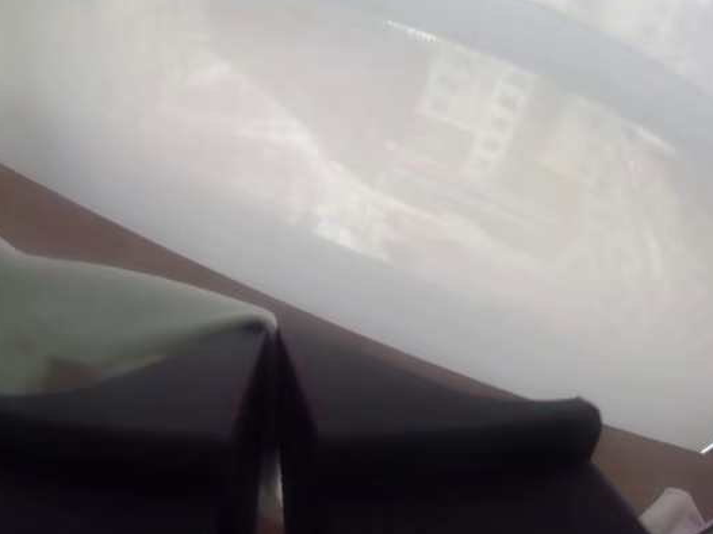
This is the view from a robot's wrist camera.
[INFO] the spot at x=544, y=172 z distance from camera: 46.3 centimetres
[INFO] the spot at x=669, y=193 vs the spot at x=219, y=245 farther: the spot at x=219, y=245
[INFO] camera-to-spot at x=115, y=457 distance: 3.6 centimetres
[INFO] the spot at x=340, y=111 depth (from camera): 48.4 centimetres
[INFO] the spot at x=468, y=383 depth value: 32.4 centimetres
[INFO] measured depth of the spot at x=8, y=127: 64.1 centimetres
